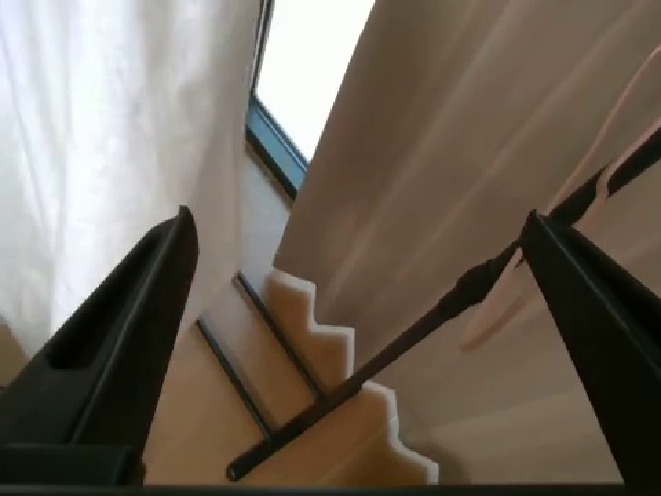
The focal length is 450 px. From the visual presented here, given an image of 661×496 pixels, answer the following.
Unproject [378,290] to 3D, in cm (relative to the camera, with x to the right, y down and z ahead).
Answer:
(11.3, 10.0, 106.1)

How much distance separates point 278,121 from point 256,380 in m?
0.886

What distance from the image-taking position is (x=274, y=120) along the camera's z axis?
1.546 metres

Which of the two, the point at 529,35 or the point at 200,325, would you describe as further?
the point at 200,325

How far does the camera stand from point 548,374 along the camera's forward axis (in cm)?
68.4

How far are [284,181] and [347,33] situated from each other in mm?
493

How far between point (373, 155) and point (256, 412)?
65.9 centimetres

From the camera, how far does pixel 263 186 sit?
1.399 meters

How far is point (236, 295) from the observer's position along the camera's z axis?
1.197 metres

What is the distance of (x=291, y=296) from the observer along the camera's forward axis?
1.232 meters

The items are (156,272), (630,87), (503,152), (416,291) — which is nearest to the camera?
(156,272)

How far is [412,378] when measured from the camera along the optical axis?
1073 millimetres

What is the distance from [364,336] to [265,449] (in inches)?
14.31

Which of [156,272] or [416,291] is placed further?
[416,291]

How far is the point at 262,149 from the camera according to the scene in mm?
1475

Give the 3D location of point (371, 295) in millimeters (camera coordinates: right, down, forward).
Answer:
(100, 116, 1092)

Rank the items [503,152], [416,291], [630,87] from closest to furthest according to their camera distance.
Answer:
[630,87] → [503,152] → [416,291]

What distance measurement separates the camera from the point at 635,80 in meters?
0.458

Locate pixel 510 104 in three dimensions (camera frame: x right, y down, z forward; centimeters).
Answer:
(23.8, -19.0, 58.8)

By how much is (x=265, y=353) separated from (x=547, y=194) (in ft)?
2.588

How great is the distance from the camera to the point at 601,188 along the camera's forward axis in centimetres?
31.8

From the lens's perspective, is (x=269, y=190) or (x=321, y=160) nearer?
(x=321, y=160)

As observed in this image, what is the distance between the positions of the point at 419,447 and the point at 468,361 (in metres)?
0.358
